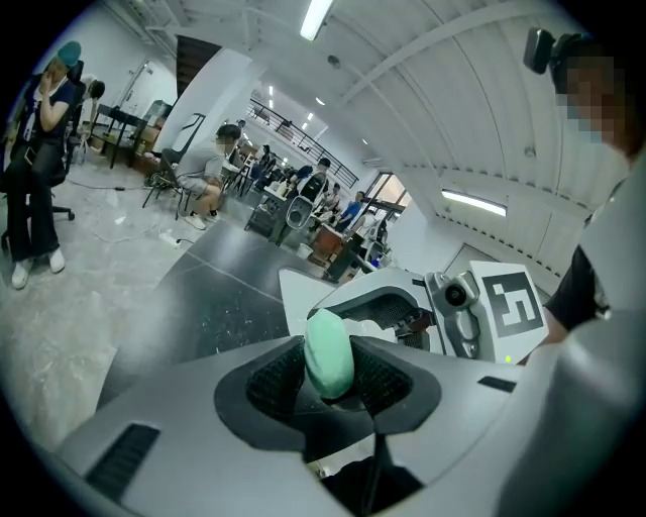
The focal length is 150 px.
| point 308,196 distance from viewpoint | 187 cm. |
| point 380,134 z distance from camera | 236 cm. |
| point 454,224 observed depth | 334 cm. |
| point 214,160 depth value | 120 cm. |
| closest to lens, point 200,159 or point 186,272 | Point 186,272. |
